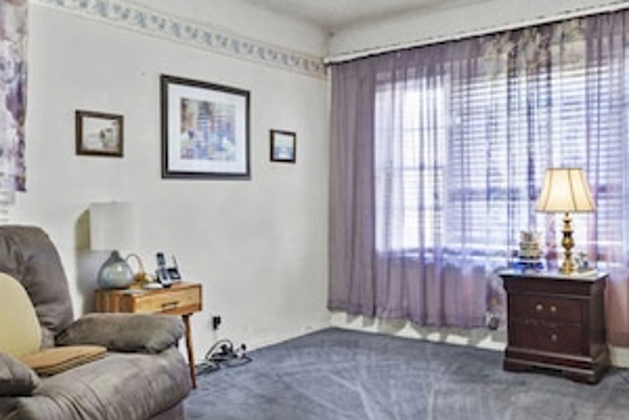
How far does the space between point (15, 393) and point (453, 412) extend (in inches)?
83.5

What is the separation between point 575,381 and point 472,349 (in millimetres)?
901

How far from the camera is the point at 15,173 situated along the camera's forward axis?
10.2 feet

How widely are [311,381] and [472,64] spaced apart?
8.20 feet

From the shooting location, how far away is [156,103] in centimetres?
393

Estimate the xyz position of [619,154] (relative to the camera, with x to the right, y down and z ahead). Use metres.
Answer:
(1.92, -0.35, 3.95)

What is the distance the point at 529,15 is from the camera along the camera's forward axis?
431cm

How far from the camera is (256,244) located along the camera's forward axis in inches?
184

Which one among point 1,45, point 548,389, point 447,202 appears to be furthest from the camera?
point 447,202

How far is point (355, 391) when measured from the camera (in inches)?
142

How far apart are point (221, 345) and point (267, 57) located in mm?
2154

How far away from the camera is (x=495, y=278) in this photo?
4.49 meters

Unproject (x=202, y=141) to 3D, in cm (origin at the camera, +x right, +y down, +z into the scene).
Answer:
(-76, -46, 423)

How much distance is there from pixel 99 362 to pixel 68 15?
202 cm

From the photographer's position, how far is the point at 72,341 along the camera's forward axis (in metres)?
2.75

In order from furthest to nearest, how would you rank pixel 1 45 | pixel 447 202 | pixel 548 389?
1. pixel 447 202
2. pixel 548 389
3. pixel 1 45

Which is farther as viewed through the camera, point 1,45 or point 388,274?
point 388,274

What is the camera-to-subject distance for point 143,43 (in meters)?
3.86

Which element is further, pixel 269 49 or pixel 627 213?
pixel 269 49

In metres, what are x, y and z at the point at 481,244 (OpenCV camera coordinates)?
(1.20, 0.25, 4.52)

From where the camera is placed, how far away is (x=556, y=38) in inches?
165

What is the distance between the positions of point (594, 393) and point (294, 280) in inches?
91.6

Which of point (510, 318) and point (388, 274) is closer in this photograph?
point (510, 318)
